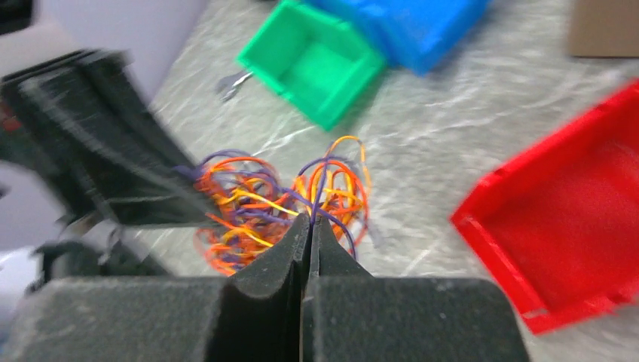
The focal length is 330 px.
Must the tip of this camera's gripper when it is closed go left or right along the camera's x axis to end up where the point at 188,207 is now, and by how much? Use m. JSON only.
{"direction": "left", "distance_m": 0.080}

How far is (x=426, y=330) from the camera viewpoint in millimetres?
30

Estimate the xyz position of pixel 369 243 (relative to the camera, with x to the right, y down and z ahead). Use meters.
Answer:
(0.052, 0.074, 0.383)

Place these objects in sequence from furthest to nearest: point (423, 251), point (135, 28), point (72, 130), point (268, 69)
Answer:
point (135, 28)
point (268, 69)
point (423, 251)
point (72, 130)

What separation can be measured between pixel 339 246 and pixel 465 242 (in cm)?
27.8

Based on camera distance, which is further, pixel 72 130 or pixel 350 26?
pixel 350 26

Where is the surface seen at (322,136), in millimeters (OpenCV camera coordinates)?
(-5, -61, 464)

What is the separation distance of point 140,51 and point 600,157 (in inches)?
31.33

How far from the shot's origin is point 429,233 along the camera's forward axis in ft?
1.168

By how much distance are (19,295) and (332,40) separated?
502 mm

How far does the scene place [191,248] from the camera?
0.509 metres

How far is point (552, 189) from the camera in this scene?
1.037ft

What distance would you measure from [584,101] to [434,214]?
0.188 metres

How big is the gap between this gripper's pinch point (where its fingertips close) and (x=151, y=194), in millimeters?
116

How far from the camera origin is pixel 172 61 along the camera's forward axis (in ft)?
2.456

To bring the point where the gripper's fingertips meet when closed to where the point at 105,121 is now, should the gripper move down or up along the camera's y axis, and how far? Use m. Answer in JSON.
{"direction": "up", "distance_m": 0.051}

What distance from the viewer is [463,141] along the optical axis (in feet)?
1.219

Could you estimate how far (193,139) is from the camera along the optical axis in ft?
1.946

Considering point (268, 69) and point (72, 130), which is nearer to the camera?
point (72, 130)

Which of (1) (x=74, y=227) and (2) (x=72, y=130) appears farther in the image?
(1) (x=74, y=227)

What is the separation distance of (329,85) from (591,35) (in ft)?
1.011

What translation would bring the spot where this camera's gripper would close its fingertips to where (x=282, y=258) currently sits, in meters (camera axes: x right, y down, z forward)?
(-0.006, 0.003, -0.058)

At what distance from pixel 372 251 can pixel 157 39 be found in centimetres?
66.0

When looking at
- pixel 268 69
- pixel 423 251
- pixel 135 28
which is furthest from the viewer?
pixel 135 28

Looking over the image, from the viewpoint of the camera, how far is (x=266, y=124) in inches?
20.53

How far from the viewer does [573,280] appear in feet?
0.942

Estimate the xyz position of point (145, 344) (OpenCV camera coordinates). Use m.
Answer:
(-0.016, 0.015, 0.029)
